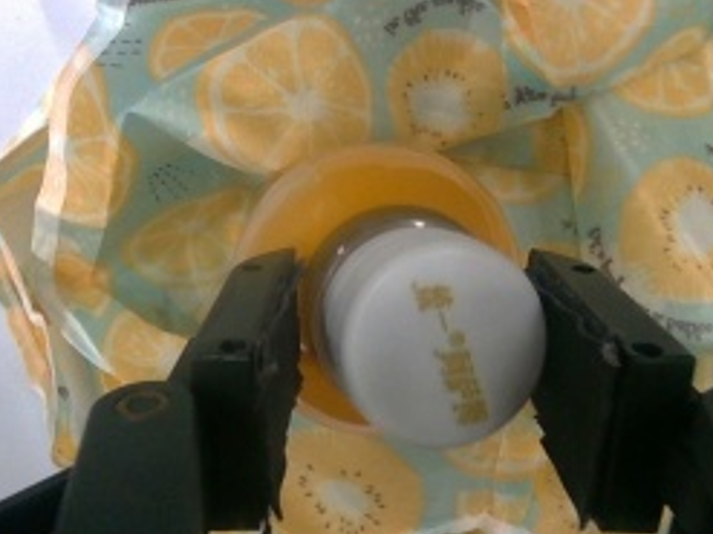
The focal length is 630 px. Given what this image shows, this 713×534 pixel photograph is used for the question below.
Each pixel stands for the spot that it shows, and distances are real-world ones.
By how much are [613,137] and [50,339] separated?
0.633 feet

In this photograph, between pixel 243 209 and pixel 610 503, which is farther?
pixel 243 209

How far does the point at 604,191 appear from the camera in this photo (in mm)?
209

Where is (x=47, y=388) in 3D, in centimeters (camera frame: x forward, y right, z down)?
(23.1, -11.5, 4.5)

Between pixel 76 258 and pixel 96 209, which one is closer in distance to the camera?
pixel 96 209

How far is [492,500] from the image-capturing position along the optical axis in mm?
190

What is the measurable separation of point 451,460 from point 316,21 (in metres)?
0.128

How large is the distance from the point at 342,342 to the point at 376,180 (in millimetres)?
47

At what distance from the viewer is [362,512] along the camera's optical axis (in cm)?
19.0

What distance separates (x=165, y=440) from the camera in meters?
0.065

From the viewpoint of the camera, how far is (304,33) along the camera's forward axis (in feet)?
0.519

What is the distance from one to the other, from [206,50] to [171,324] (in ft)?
0.344

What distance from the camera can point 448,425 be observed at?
8.8cm

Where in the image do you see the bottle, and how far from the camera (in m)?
[437,353], 0.088 m

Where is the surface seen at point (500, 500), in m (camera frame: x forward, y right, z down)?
(0.189, 0.044, 0.071)

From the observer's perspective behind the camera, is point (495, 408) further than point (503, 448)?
No

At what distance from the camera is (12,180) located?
0.187 metres

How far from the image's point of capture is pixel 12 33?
8.64 inches
